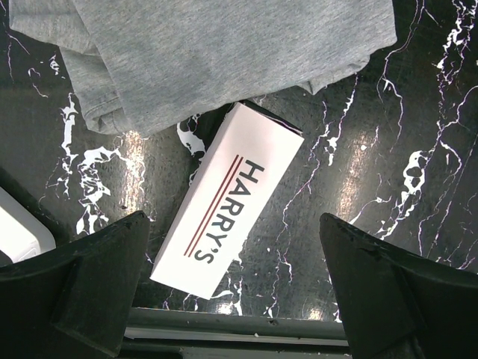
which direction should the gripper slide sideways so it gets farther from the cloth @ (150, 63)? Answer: Right
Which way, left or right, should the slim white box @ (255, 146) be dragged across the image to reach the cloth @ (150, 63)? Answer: Left
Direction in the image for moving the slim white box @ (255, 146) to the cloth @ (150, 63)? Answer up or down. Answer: Up
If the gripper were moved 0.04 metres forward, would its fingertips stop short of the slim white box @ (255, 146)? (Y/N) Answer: Y
